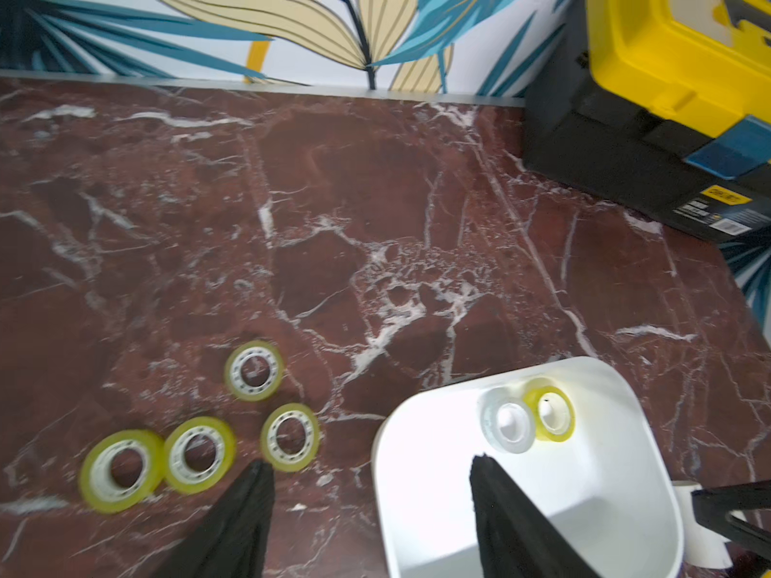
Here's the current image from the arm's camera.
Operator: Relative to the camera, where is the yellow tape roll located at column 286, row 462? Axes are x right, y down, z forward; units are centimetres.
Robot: [-6.5, 12.8, 25.3]
